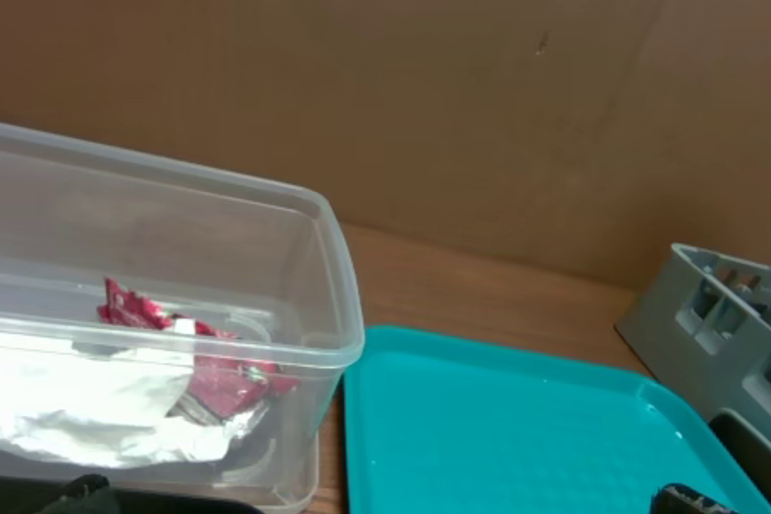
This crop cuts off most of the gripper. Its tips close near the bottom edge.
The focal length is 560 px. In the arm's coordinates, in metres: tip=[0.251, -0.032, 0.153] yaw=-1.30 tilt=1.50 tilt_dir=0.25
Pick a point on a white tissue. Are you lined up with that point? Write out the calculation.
White tissue: pixel (43, 401)
Spot straight below the gripper: below the image
Error right in the image ≈ -0.119 m
Error up in the image ≈ 0.126 m
Image right, in the arm's axes = (cos(yaw), sin(yaw)) = (cos(-1.30), sin(-1.30)) = (0.267, -0.964)
Image up, in the arm's axes = (-sin(yaw), cos(yaw)) = (0.964, 0.267)
Move = error right × image right + error up × image up = -0.119 × (0.267, -0.964) + 0.126 × (0.964, 0.267) = (0.090, 0.148) m
Target = tip + move = (0.251, -0.032) + (0.090, 0.148) = (0.341, 0.116) m
Distance to move = √(0.090² + 0.148²) = 0.173 m
Lined up (within 0.02 m)? 0.173 ≥ 0.02, so no
